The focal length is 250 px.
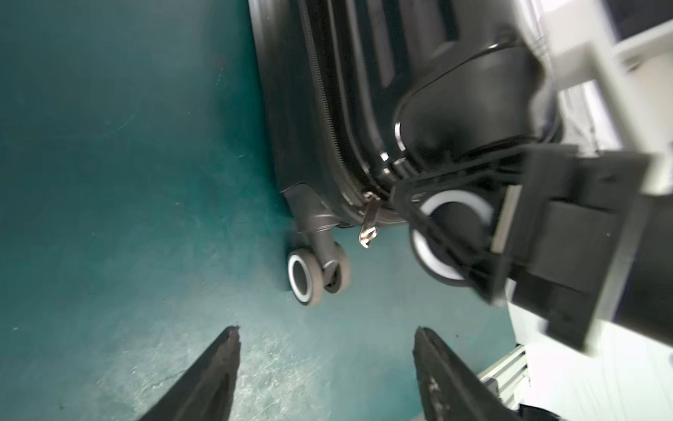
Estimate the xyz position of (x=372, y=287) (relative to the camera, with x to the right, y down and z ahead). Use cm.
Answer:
(5.1, 10.1, 36.0)

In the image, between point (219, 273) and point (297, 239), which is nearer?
point (219, 273)

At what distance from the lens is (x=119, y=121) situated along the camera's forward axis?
8.04 inches

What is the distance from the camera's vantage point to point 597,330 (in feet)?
0.298

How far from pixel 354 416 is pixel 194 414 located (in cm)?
31.5

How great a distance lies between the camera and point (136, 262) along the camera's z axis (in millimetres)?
200

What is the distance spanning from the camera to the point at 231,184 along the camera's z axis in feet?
0.841

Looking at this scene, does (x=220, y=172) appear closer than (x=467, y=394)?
No

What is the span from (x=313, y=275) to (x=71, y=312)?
18.4 cm

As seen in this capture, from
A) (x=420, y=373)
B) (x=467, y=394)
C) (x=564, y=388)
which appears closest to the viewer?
(x=467, y=394)

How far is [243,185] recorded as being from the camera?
0.865ft

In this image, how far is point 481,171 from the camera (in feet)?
0.456

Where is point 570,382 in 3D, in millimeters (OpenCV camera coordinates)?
(538, 370, 606)

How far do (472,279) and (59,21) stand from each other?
1.107 ft

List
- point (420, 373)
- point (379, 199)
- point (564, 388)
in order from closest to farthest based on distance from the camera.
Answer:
point (420, 373), point (379, 199), point (564, 388)

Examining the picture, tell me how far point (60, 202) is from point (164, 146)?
0.080 m

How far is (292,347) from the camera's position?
274 millimetres

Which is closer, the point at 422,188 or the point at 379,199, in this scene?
the point at 422,188

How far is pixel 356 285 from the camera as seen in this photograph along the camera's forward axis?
1.121 feet

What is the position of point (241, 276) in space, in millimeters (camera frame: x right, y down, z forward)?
(-94, 61, 250)

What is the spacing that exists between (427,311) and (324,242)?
0.268 meters

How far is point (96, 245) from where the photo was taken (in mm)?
186
